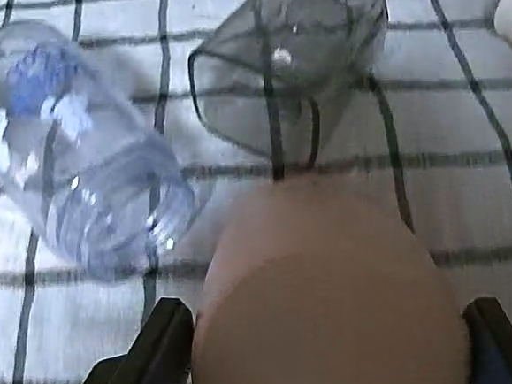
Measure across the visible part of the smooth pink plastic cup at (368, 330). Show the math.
Physical size ≈ 5.3 cm
Edge pixels: (195, 336), (465, 328)
Size in the image = √((465 - 195)² + (336 - 328)²) = 270 px
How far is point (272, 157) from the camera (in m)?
0.260
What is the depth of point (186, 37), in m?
0.313
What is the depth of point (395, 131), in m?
0.273
